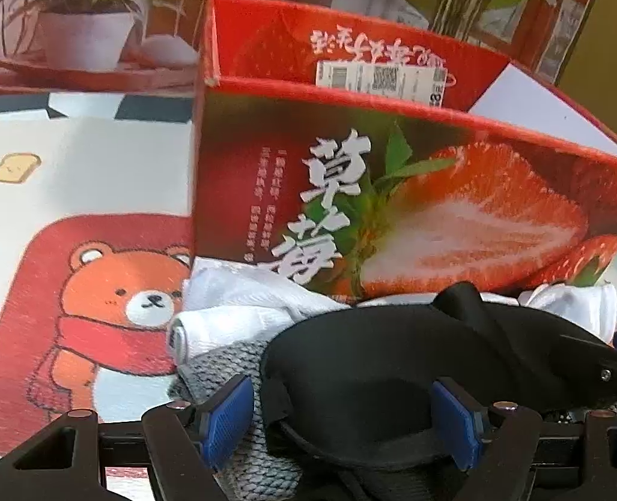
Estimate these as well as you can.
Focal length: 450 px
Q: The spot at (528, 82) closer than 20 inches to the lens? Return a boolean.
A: True
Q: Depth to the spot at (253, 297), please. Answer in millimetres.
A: 203 millimetres
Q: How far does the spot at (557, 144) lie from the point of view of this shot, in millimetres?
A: 199 millimetres
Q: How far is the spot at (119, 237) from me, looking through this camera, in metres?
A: 0.263 metres
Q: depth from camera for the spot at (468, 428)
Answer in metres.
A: 0.096 metres
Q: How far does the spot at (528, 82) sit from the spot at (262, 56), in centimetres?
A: 24.3 centimetres
